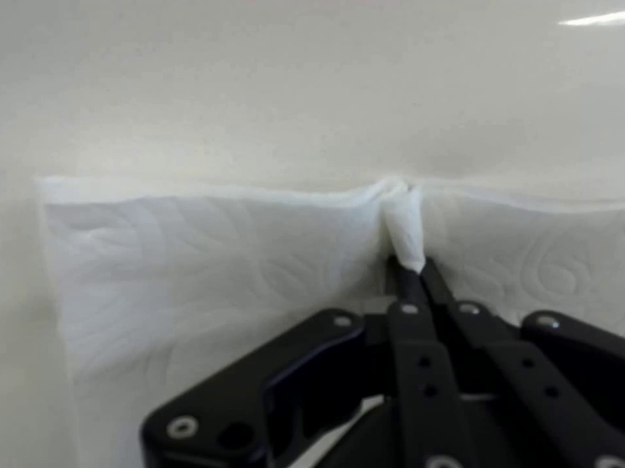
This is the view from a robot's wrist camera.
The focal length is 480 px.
Prompt: Tell me how far into the scene pixel 553,205 sits, measured from the camera. In centimeters, please. Return JSON.
Response: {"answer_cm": 15.7}

Prompt: Tell me how far into the scene pixel 271,32 sits, measured from the camera. In centimeters, please. Return JSON.
Response: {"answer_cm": 13.2}

Prompt: Depth to pixel 277,112, please. In centimeters, please. Return JSON.
Response: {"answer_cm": 14.1}

Prompt: Pixel 584,79 is how far from the camera? In centimeters, please. Return JSON.
Response: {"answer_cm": 14.8}

